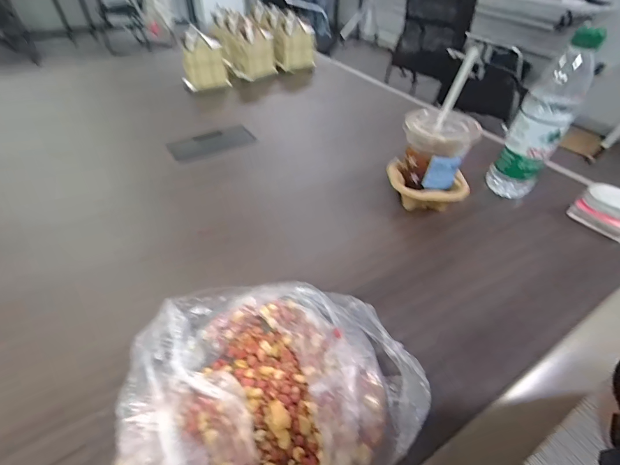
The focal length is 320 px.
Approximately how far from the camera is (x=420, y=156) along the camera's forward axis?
17.56 inches

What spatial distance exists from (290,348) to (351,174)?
828 mm

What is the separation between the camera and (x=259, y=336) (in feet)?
1.077

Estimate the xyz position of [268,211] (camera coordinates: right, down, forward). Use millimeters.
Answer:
(-133, -66, 1032)

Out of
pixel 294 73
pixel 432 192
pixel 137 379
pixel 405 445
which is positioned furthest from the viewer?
pixel 294 73

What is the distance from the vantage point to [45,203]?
2.372ft

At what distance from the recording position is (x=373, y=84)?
35.35 inches

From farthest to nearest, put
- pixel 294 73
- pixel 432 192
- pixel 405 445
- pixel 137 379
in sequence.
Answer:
1. pixel 294 73
2. pixel 432 192
3. pixel 137 379
4. pixel 405 445

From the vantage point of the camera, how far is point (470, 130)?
43.9cm

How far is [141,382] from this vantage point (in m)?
0.273

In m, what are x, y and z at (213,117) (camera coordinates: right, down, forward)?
(-0.255, -0.302, 0.869)

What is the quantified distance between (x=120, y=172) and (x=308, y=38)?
0.649m

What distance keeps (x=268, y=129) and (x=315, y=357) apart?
816 millimetres

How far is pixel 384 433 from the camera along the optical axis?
0.851ft

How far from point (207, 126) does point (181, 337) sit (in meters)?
0.707

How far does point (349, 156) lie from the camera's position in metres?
1.058

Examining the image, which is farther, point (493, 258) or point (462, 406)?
point (493, 258)

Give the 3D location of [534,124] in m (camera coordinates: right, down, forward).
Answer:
(0.307, -0.146, 0.456)

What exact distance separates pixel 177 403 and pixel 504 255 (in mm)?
449

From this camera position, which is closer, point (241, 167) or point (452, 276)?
point (452, 276)

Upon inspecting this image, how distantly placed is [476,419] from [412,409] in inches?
4.09

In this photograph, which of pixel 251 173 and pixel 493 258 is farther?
pixel 251 173

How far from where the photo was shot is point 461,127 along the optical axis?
445 millimetres
